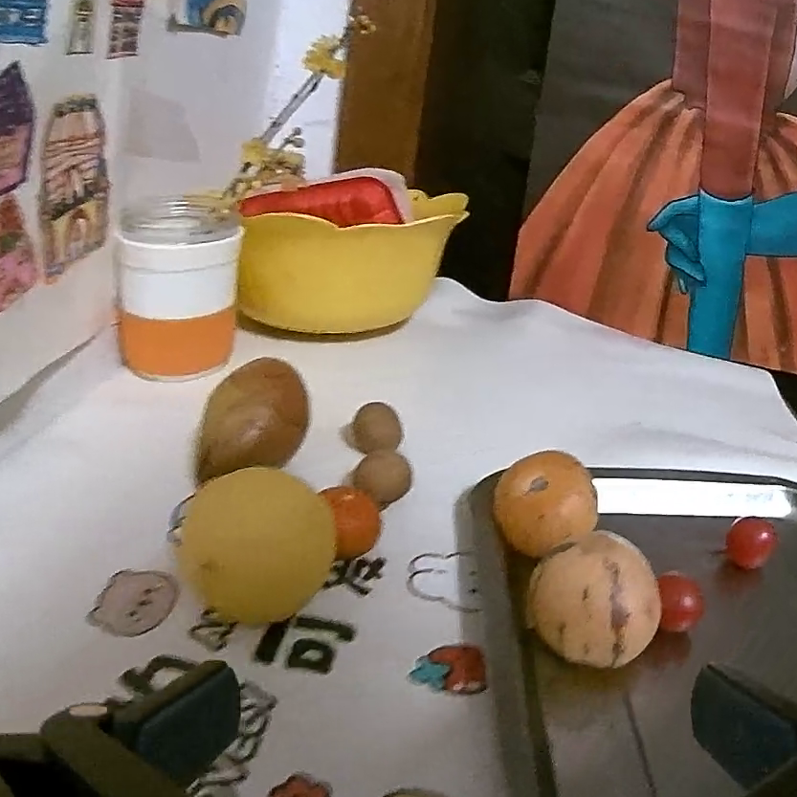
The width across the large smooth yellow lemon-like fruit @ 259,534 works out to 2.2 in.
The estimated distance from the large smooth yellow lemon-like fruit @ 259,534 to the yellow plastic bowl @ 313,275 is 11.2 in.
